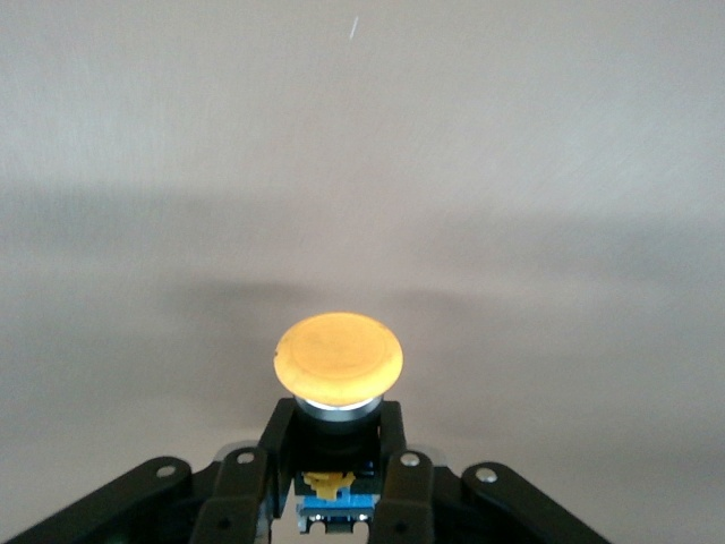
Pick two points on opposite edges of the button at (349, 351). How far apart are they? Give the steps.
Real span ≈ 3.4 cm
Opposite edges: (298, 403), (379, 322)
Span in the image = sqrt((379 - 298)^2 + (403 - 322)^2) = 115 px
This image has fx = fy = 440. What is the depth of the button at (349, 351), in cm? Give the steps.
Depth = focal length * real span / span in the image = 440 * 3.4 / 115 = 13.0 cm
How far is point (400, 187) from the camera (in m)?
0.225
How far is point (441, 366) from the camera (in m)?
0.245
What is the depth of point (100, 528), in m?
0.089
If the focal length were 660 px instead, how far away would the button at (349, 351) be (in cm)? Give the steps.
Depth = focal length * real span / span in the image = 660 * 3.4 / 115 = 19.5 cm
